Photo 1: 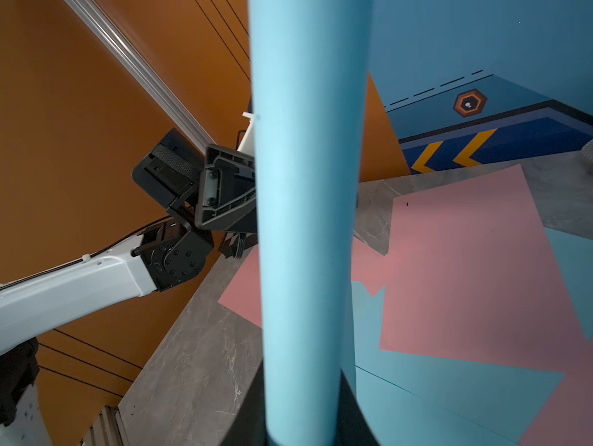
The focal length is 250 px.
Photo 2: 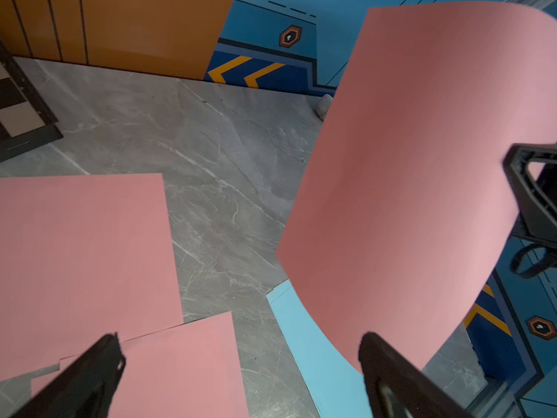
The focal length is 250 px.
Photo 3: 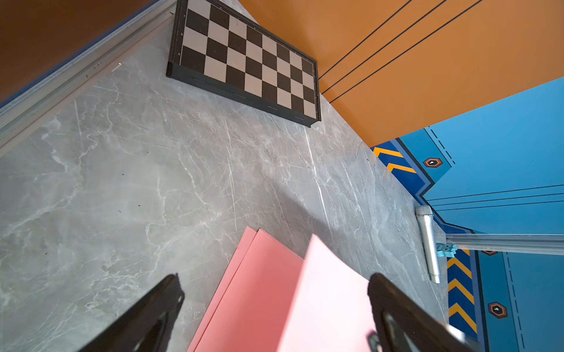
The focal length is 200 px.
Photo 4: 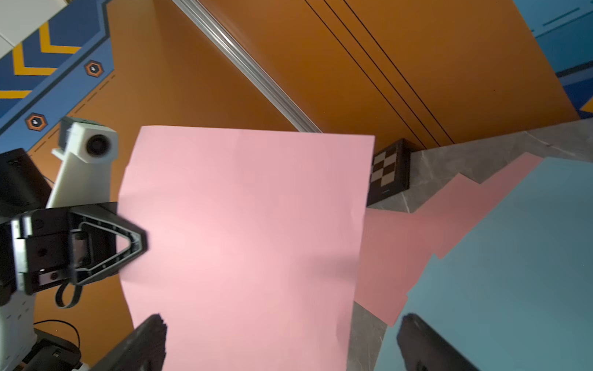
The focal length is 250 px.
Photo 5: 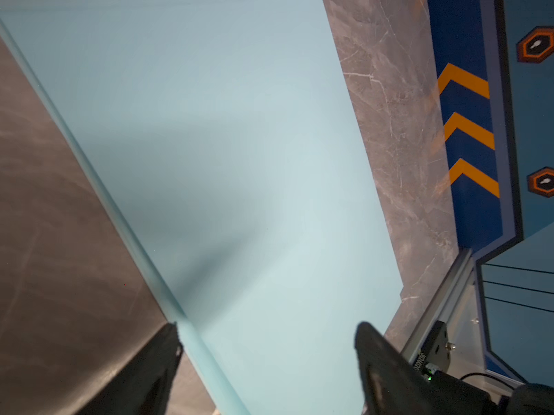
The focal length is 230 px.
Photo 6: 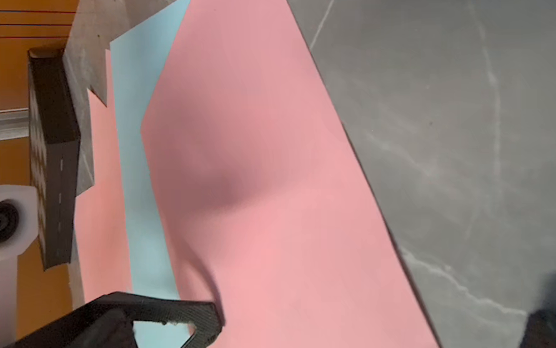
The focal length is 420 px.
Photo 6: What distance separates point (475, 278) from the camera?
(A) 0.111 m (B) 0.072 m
A
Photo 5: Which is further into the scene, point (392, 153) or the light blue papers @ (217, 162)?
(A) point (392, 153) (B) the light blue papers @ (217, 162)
A
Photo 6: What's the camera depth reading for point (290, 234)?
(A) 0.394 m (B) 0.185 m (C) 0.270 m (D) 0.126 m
B
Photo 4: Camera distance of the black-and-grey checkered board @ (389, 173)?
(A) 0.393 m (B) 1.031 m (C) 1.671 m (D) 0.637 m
D
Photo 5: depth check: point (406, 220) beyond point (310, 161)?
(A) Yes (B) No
A
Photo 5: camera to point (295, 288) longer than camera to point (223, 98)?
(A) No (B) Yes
B
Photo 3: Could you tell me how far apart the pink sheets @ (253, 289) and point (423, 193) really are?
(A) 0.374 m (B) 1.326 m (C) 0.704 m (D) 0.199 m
C
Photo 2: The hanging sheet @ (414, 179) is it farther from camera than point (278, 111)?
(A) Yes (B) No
B
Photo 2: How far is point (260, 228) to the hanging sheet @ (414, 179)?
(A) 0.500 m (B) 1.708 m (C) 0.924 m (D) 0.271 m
D
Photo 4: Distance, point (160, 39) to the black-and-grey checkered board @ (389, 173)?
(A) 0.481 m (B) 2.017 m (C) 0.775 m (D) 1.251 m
C
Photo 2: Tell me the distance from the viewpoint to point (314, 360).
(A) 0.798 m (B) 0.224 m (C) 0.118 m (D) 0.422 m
D
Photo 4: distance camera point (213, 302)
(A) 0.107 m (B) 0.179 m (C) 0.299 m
B
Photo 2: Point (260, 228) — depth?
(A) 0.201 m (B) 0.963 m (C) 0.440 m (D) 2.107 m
C
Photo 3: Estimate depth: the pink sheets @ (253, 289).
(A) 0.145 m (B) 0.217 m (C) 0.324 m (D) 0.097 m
C
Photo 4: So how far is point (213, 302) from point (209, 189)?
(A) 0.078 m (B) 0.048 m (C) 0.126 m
A
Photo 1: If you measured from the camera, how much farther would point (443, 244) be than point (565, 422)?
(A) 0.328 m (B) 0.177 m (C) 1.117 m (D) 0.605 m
B
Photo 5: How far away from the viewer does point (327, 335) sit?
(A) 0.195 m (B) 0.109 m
A
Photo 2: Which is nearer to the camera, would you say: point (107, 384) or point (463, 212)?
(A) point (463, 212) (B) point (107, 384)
B
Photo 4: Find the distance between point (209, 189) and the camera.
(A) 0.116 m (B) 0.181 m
B
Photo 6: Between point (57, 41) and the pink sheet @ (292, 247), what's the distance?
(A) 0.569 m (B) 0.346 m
A
